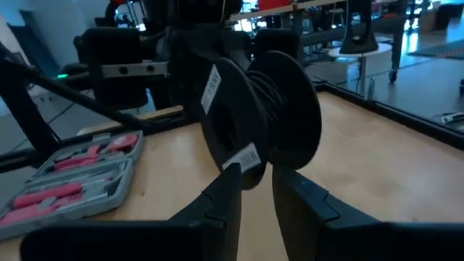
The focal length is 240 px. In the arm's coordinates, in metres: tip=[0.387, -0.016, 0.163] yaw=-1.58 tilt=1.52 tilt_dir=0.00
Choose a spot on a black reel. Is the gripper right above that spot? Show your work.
Black reel: pixel (279, 109)
Where the gripper would land: below the image
Offset right in the image: about 0.019 m
Offset up in the image: about 0.038 m
Image right, in the arm's axes = (cos(yaw), sin(yaw)) = (cos(-1.58), sin(-1.58)) = (-0.009, -1.000)
Image up, in the arm's axes = (-sin(yaw), cos(yaw)) = (1.000, -0.009)
Move = offset right * image right + offset up * image up = 0.019 * (-0.009, -1.000) + 0.038 * (1.000, -0.009) = (0.038, -0.019) m
New position = tip + move = (0.387, -0.016) + (0.038, -0.019) = (0.425, -0.035) m
Distance to move = sqrt(0.038^2 + (-0.019)^2) = 0.042 m
Lined up (within 0.02 m)? 0.042 >= 0.02, so no
